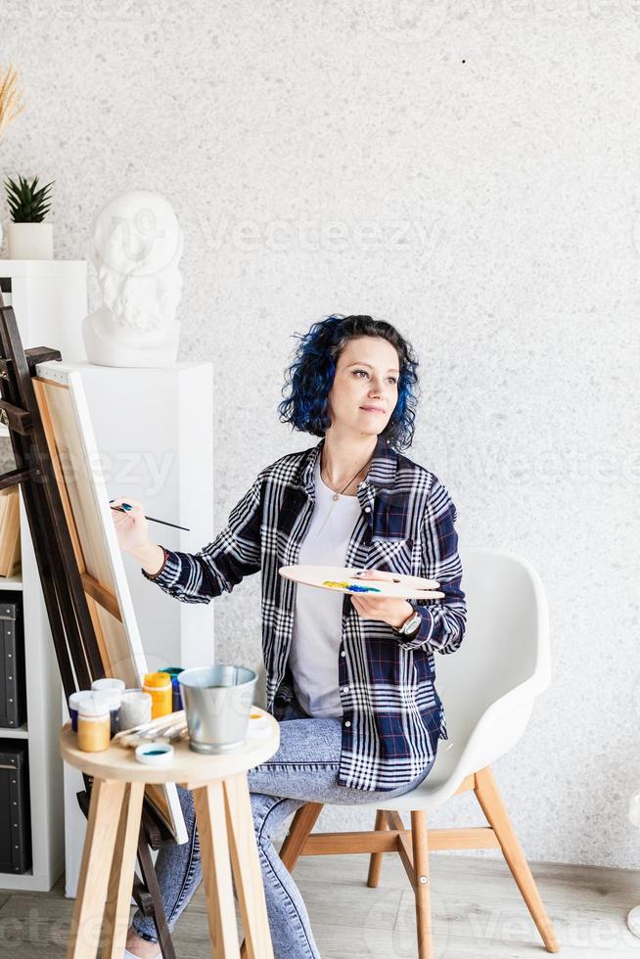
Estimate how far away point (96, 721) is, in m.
1.413
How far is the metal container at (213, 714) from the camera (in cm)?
139.2
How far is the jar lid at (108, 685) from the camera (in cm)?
150.8
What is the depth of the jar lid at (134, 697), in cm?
149.3
